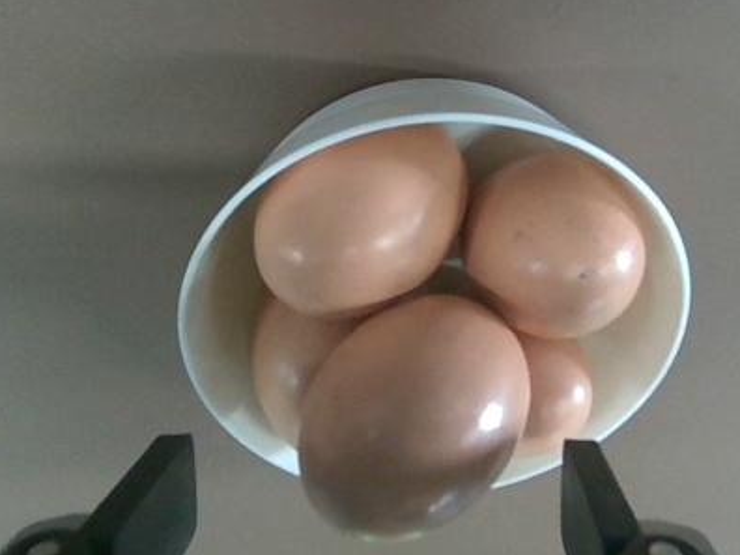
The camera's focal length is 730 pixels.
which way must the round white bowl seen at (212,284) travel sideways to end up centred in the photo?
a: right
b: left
a

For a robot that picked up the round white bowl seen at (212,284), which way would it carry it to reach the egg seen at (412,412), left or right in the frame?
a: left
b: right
b

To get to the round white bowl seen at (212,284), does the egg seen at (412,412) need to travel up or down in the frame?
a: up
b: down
a

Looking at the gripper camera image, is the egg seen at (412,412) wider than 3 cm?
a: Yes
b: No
a

